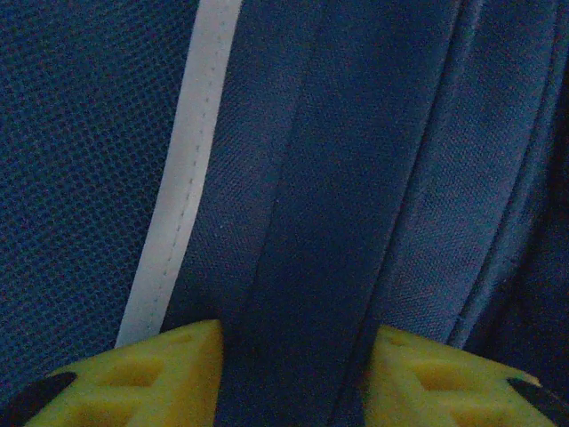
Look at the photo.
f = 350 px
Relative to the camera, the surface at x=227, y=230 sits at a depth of 89mm.
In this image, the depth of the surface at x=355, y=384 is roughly 86mm.
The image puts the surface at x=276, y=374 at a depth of 90mm.
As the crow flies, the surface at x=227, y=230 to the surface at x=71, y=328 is 45mm.
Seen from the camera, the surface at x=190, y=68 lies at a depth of 84mm.
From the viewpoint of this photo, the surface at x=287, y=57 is 89mm away.
